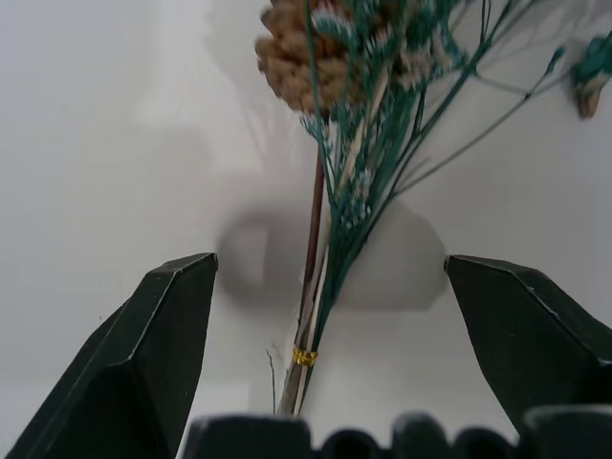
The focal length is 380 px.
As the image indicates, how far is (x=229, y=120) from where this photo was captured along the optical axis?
4.53 inches

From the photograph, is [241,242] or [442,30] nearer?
[442,30]

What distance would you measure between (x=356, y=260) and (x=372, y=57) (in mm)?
56

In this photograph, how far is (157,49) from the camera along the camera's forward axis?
0.114m

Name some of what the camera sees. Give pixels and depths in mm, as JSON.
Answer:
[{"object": "tied stems", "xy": [311, 287], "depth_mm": 109}]

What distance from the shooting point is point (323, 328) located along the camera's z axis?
11.0 cm

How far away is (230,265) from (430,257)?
0.060 metres

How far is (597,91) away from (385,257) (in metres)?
0.076

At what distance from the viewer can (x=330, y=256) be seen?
10.7 centimetres

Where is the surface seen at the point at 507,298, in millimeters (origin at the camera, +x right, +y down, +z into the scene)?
(43, 15, 78)

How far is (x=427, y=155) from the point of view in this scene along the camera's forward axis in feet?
0.367

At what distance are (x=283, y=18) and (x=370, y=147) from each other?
0.118 feet

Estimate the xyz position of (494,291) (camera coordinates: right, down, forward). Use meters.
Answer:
(0.043, 0.014, 0.083)

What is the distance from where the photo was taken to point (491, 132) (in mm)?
111

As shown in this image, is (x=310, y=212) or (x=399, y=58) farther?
(x=310, y=212)

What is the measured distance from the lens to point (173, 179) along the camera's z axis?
0.376 ft

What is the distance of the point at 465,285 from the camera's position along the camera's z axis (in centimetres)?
9.7

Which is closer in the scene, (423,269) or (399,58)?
(399,58)
